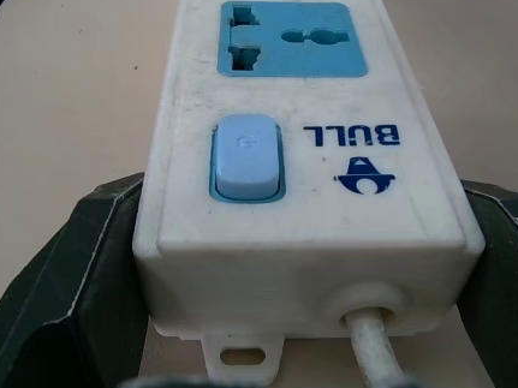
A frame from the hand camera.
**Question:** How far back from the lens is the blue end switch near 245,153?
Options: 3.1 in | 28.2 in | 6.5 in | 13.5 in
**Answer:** 3.1 in

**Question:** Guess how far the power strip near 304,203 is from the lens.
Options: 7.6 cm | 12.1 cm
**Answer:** 7.6 cm

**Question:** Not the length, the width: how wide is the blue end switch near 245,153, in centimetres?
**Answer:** 1.1 cm

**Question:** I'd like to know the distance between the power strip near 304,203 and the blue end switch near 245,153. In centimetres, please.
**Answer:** 1.3 cm

